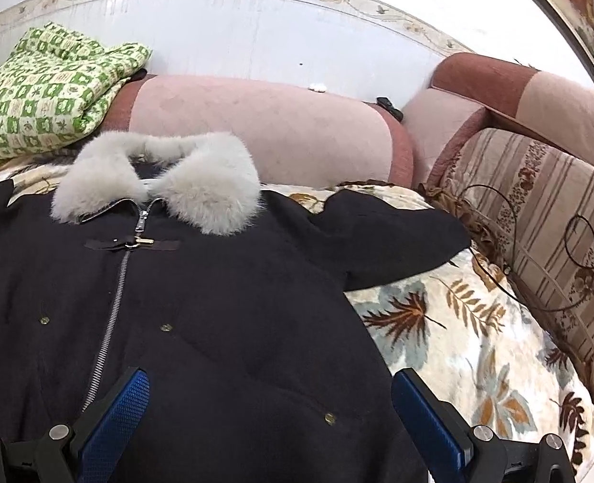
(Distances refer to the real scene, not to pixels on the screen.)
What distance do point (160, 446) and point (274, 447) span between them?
69mm

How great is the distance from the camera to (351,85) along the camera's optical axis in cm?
85.4

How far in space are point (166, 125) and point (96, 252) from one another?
0.365 meters

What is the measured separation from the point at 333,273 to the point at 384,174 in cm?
47.2

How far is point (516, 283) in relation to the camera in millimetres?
479

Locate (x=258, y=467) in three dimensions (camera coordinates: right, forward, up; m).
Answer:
(-0.019, 0.128, -0.126)

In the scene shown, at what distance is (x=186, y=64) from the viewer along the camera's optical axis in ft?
2.325

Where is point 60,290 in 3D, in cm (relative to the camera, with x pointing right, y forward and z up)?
(-23.9, 22.5, -4.1)

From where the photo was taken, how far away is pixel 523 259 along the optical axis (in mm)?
483

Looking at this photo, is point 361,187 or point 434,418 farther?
point 361,187

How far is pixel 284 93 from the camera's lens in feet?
2.160

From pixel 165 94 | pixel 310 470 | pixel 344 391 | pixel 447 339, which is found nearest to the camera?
pixel 310 470

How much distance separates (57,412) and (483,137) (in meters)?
0.944

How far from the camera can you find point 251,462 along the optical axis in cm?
13.1

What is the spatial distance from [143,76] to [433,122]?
825 millimetres

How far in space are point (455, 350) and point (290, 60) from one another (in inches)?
33.67

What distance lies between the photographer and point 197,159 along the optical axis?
42.7cm

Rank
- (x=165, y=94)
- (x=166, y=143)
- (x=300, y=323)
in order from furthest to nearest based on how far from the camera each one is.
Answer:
(x=165, y=94) > (x=166, y=143) > (x=300, y=323)

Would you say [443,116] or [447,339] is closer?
[447,339]

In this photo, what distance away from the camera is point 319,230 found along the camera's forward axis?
375mm

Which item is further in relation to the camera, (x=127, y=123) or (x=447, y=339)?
(x=127, y=123)

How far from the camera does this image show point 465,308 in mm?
393

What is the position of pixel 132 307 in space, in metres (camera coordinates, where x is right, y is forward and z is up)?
(-0.157, 0.243, -0.059)
